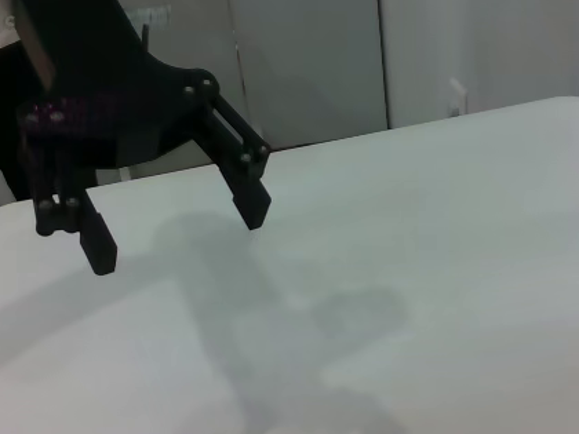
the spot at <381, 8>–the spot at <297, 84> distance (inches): 9.8
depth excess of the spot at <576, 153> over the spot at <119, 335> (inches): 6.3
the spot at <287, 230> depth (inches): 27.4
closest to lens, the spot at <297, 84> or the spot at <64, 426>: spot at <64, 426>
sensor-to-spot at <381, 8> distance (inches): 71.6
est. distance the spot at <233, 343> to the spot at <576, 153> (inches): 14.9
